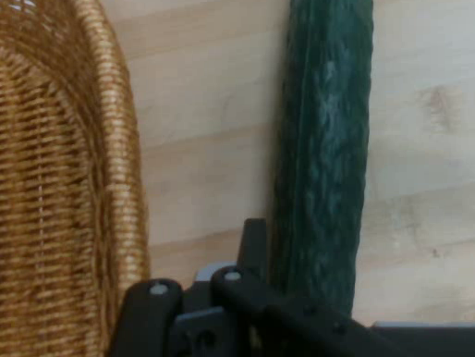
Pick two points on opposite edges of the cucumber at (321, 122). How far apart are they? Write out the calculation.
Real size: about 3.8 cm
Edge pixels: (281, 119), (368, 126)
Size in the image = sqrt((368 - 281)^2 + (126 - 119)^2) = 87 px
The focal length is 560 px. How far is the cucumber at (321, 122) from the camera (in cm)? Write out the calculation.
Distance from the camera = focal length * real size / size in the image = 560 * 3.8 / 87 = 24.5 cm
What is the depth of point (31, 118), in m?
0.280
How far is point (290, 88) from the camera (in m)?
0.245
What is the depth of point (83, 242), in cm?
25.7
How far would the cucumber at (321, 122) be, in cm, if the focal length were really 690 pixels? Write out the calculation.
Distance from the camera = focal length * real size / size in the image = 690 * 3.8 / 87 = 30.1 cm
